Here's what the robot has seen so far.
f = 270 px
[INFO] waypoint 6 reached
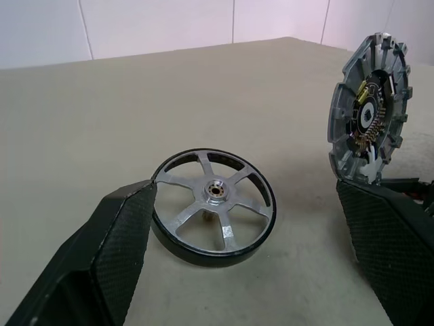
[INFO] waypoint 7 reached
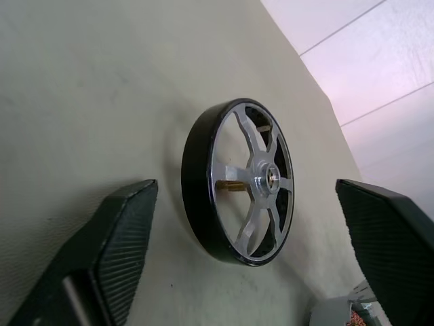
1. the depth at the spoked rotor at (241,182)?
11.6 cm
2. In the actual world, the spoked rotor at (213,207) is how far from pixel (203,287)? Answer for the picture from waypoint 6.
4.4 cm
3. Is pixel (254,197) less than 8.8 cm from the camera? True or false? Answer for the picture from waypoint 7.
false
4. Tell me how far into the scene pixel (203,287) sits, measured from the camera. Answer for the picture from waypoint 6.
14.7 cm
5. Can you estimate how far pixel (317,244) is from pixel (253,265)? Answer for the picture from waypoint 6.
4.6 cm
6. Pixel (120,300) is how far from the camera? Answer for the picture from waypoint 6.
6.8 cm
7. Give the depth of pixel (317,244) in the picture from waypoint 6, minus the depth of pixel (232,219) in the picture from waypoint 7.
2.3 cm
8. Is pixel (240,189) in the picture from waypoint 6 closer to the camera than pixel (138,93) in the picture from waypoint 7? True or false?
false
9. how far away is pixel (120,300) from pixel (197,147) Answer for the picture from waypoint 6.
20.4 cm
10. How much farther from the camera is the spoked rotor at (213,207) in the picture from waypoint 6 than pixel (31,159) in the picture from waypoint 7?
7.8 cm
